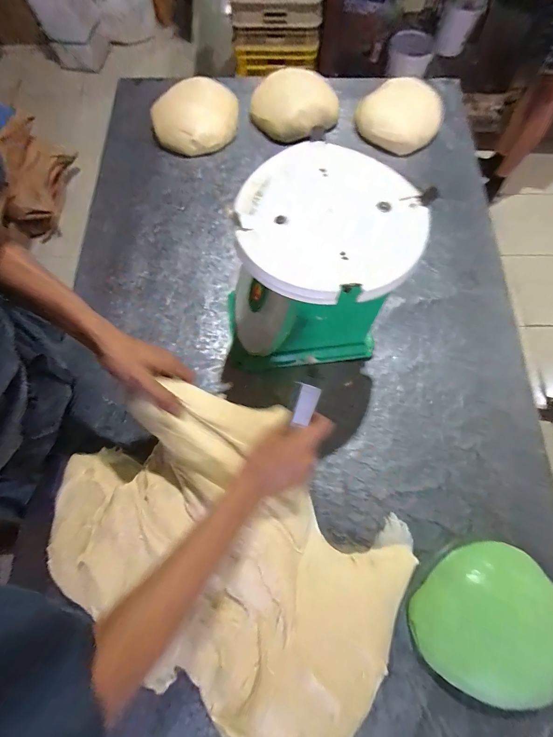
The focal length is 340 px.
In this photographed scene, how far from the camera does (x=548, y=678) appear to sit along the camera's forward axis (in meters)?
0.420

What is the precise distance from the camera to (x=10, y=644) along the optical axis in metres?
0.208

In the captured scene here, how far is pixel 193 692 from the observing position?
1.574ft

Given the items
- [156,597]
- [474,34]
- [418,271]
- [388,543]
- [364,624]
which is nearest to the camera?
[156,597]

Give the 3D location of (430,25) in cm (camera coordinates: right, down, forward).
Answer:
(81.2, -181.4, 177.1)

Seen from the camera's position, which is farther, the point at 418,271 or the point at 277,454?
the point at 418,271

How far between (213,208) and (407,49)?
5.225 ft

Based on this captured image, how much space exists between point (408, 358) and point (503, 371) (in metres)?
0.170

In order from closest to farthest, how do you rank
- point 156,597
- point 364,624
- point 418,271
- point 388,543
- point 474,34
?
1. point 156,597
2. point 364,624
3. point 388,543
4. point 418,271
5. point 474,34

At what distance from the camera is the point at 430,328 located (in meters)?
0.667

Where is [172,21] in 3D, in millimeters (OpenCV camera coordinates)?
(-578, -1927, 1858)

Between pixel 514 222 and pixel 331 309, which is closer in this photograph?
pixel 331 309

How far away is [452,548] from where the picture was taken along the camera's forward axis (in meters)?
0.529

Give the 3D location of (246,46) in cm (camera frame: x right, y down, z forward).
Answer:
(-13.2, -143.5, 149.5)

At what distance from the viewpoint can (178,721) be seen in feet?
1.521

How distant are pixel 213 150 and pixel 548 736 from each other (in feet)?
3.823

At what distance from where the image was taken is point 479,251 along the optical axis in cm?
72.8

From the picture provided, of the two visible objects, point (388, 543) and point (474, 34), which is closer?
point (388, 543)

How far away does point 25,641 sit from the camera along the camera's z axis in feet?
0.705

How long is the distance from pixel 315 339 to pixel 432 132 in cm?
59.0

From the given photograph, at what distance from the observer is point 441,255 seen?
72.1 centimetres

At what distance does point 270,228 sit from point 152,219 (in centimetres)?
43.2

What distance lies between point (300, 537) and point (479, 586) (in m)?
0.269
